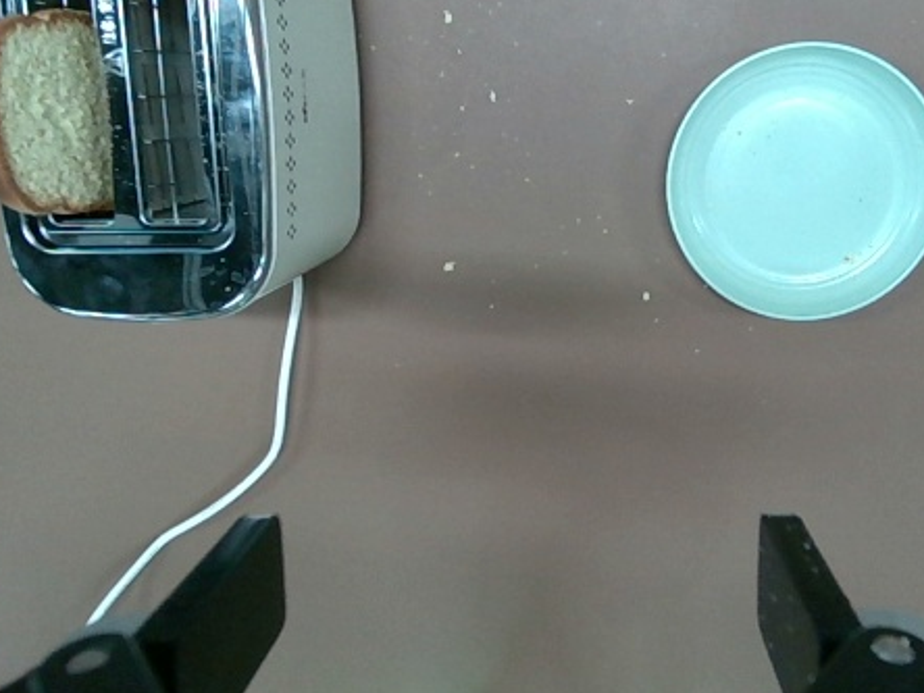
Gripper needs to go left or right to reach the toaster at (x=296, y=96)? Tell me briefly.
Left, I think.
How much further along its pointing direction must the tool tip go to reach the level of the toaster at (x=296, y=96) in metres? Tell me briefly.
0.308 meters more.
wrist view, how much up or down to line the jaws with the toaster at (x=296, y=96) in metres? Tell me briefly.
It's 0.111 meters up.
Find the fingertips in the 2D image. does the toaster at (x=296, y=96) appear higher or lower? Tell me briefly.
In the 2D image, the toaster at (x=296, y=96) appears higher than the fingertips.
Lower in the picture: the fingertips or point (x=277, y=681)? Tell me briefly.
Point (x=277, y=681) is lower in the picture.
